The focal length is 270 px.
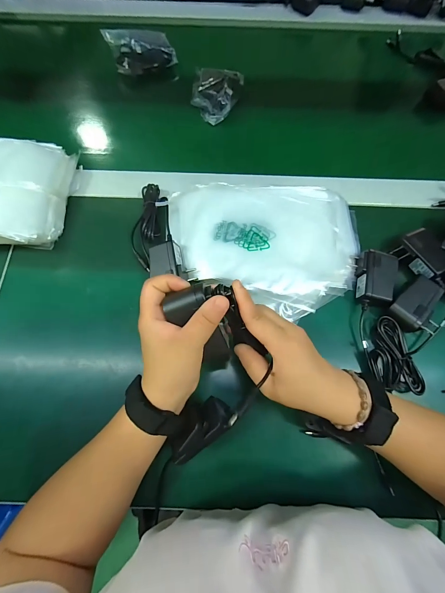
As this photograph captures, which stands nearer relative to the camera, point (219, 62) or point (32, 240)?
point (32, 240)

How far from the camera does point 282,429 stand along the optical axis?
311 mm

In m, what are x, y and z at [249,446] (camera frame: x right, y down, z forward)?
(0.030, 0.169, 0.304)

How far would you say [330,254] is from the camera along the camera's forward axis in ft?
1.178

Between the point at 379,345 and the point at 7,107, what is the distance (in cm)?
84.8

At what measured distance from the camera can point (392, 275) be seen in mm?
352

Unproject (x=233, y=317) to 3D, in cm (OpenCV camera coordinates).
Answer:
(1.1, 1.9, 25.2)

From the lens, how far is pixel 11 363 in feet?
1.121

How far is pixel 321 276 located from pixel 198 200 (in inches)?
7.98

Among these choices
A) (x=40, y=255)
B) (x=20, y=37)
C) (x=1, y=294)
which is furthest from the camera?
(x=20, y=37)

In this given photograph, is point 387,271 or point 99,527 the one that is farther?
point 387,271

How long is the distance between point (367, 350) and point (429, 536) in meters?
0.177

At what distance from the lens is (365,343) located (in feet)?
1.113

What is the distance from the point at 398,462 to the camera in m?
0.276

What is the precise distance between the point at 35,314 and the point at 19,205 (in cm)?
15.7

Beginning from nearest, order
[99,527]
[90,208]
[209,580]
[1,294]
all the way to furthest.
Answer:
[209,580], [99,527], [1,294], [90,208]

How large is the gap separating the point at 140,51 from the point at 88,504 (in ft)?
2.283

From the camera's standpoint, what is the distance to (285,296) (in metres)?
0.342

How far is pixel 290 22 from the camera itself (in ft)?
1.952

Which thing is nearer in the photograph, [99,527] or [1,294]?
[99,527]

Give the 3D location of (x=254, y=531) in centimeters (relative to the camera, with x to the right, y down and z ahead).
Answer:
(2.4, 17.9, 20.6)

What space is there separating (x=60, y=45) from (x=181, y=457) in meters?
0.899

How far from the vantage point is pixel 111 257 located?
52.3cm
